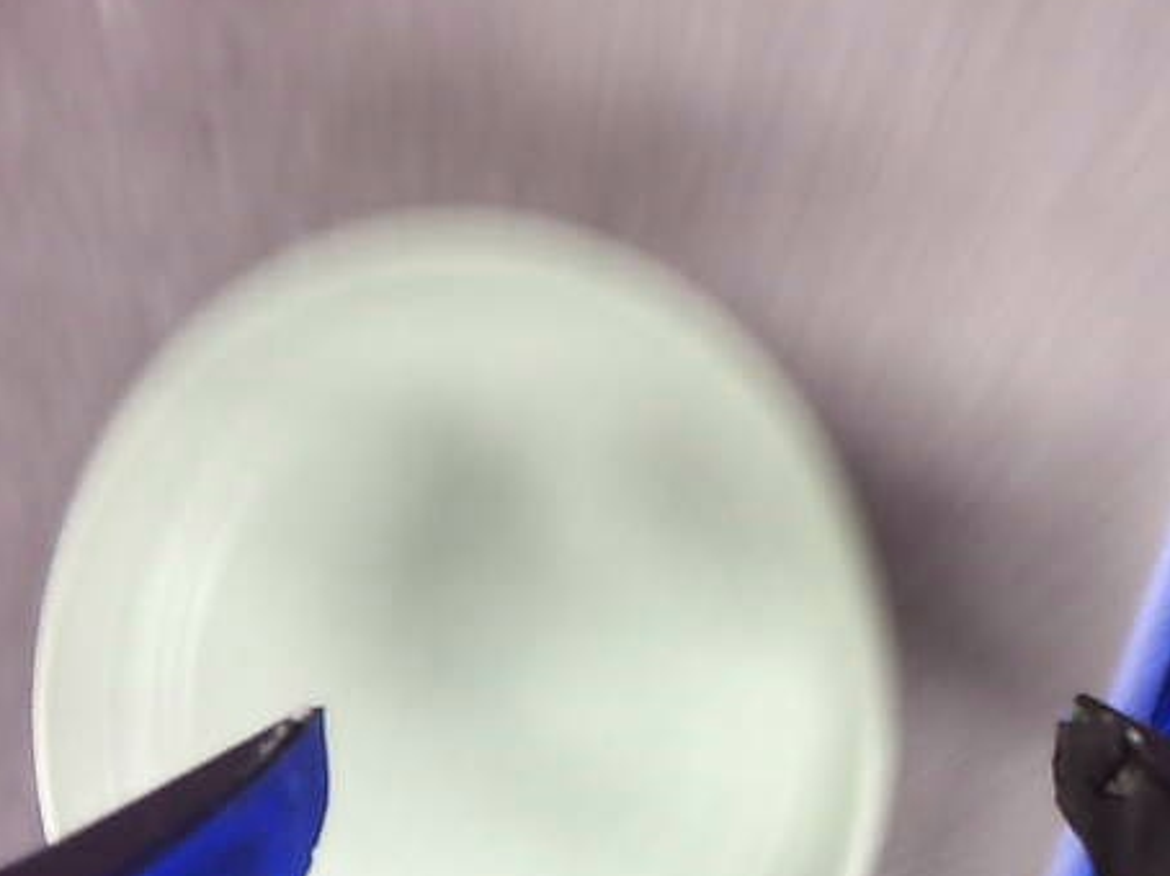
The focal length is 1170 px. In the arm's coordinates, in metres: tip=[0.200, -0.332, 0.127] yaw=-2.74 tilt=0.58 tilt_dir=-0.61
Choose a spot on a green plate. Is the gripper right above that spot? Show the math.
Green plate: pixel (472, 660)
Where the gripper would land: (878, 701)
Offset right in the image ≈ -0.095 m
Offset up in the image ≈ 0.008 m
Image right, in the arm's axes = (cos(yaw), sin(yaw)) = (cos(-2.74), sin(-2.74)) = (-0.920, -0.391)
Image up, in the arm's axes = (-sin(yaw), cos(yaw)) = (0.391, -0.920)
Move = offset right × image right + offset up × image up = -0.095 × (-0.920, -0.391) + 0.008 × (0.391, -0.920) = (0.091, 0.030) m
New position = tip + move = (0.200, -0.332) + (0.091, 0.030) = (0.291, -0.302) m
Length of the move = √(0.091² + 0.030²) = 0.096 m
Lined up (within 0.02 m)? 0.096 ≥ 0.02, so no
